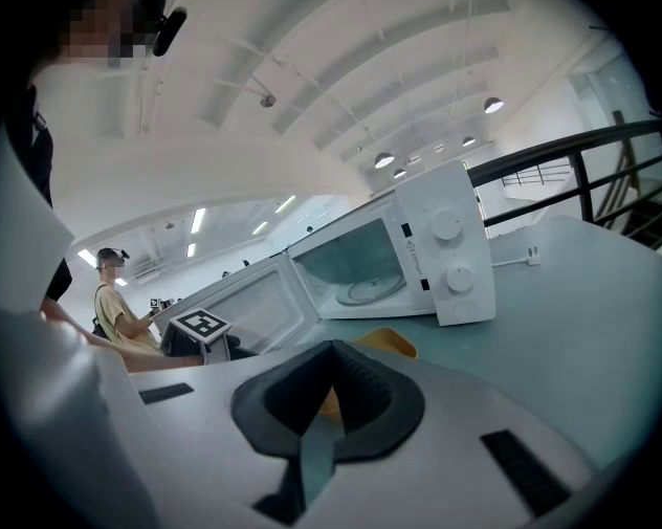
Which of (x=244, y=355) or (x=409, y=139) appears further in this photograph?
(x=409, y=139)

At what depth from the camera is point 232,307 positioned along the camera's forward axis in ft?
1.063

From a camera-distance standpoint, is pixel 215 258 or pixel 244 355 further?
pixel 215 258

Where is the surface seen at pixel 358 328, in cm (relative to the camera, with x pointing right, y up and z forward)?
(7.0, -16.1, 37.9)

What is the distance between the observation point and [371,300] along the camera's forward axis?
378 millimetres

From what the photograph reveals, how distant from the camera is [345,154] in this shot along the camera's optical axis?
4.308 metres

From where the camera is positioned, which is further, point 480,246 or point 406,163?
point 406,163

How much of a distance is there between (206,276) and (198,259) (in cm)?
61.5

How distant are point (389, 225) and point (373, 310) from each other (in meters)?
0.196

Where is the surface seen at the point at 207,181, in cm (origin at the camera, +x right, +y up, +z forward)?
(-172.1, 115.3, 173.5)

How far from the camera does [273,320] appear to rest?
0.391 meters

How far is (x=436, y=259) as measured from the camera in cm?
20.2

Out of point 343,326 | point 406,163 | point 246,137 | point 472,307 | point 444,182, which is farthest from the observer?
point 406,163

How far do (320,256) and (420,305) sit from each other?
362mm

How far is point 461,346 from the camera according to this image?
0.184 meters

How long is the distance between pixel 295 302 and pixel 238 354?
259 millimetres

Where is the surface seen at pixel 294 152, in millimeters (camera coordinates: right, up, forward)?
(-837, 2583, 3154)

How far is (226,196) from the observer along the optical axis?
6.334 feet

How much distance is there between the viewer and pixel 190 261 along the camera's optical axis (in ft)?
13.374

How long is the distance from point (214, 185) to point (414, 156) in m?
5.639

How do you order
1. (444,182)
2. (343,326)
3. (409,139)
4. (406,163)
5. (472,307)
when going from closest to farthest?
(444,182) → (472,307) → (343,326) → (409,139) → (406,163)

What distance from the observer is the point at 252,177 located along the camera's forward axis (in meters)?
2.300
